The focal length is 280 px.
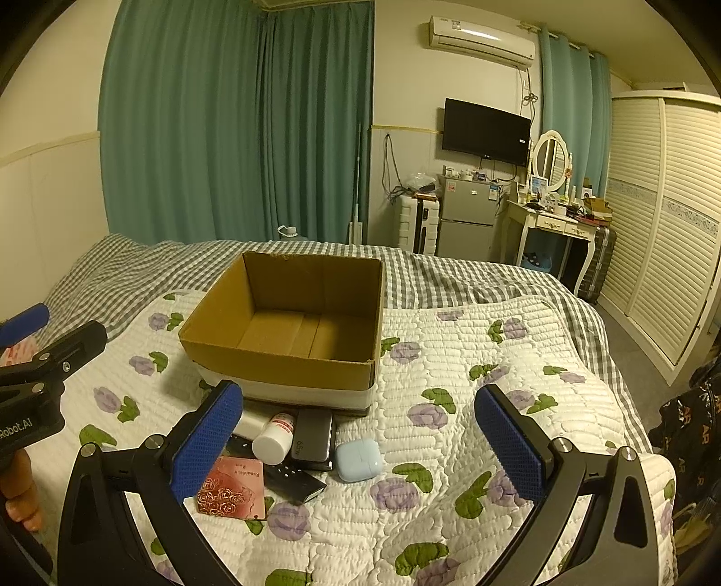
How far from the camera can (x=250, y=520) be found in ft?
0.62

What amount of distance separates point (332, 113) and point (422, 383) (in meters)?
2.23

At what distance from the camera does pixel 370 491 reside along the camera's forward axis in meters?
0.23

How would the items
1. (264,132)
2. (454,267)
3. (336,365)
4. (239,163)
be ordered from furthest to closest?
(264,132), (239,163), (454,267), (336,365)

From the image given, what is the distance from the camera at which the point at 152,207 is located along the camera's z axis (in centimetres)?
102.0

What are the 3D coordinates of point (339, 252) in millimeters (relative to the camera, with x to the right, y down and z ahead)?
(-43, -113, 619)

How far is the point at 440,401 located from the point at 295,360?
0.19 metres

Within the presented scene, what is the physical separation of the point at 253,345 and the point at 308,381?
0.561ft

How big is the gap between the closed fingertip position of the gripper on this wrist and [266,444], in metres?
0.17

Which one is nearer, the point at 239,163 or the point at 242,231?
the point at 239,163

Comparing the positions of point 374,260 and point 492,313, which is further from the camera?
point 492,313

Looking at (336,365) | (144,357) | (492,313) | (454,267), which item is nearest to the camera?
(336,365)

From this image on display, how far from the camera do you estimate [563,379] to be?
0.904ft

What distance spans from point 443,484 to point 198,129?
1.79 m

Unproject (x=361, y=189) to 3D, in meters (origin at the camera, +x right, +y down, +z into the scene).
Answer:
(0.020, -0.921, 2.128)

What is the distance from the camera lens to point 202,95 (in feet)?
3.53

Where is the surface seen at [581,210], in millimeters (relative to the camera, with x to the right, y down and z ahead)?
(1734, -723, 1569)

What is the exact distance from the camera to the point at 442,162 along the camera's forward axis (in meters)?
1.90

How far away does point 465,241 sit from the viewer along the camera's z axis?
182.9 centimetres

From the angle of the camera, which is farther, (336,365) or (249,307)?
(249,307)

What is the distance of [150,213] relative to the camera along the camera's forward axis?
101.7 centimetres

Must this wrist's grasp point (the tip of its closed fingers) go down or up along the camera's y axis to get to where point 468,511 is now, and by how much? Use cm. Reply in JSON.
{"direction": "down", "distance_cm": 13.0}

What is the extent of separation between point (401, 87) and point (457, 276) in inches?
75.96

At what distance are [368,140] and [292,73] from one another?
3.008 feet

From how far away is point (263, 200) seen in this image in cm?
218.9

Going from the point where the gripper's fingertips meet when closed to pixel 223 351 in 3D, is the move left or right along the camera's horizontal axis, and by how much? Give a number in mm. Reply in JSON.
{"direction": "left", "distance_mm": 136}

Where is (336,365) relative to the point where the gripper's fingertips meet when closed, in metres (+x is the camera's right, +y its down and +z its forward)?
(-0.021, 0.020, 0.118)
